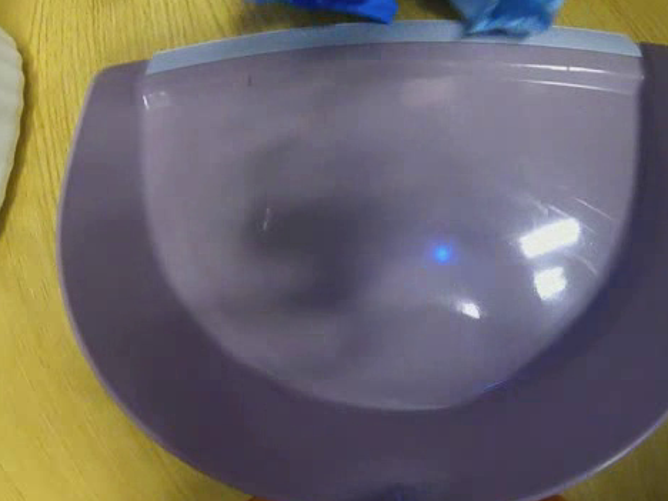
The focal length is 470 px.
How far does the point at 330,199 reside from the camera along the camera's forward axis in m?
0.127

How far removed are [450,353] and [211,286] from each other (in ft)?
0.235

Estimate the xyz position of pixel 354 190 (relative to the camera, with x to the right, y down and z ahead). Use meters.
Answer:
(0.006, -0.019, 0.127)

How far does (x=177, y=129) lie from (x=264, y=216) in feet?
0.139

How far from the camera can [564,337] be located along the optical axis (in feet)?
0.376

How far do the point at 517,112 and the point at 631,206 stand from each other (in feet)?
0.153

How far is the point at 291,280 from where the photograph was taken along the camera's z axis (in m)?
0.128

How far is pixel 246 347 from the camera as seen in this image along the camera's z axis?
0.417 ft

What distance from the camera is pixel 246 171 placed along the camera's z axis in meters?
0.130

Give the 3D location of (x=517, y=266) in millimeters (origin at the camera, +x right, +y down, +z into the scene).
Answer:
(51, 5, 120)

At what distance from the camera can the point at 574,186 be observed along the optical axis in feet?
0.385

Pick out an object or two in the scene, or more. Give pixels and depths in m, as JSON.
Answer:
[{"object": "dustpan", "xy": [404, 334], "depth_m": 0.122}]

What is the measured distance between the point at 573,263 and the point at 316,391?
84mm

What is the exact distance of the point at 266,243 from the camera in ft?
0.425

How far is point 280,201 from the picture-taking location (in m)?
0.129
